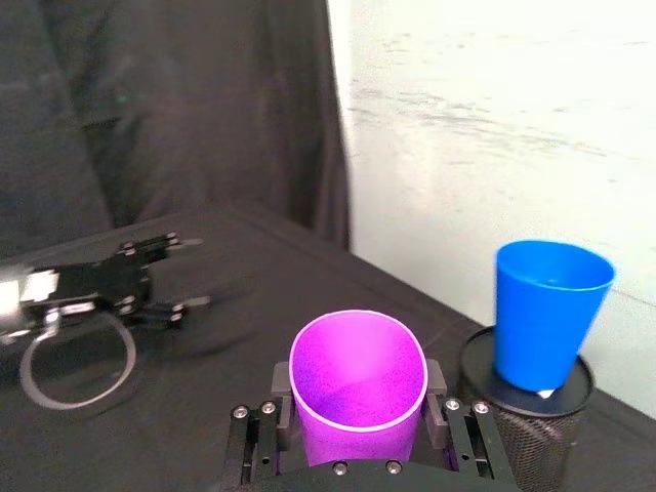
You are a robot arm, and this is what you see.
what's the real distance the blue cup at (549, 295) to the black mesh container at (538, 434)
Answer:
About 9.3 centimetres apart.
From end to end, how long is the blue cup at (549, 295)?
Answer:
9.5 centimetres or so.
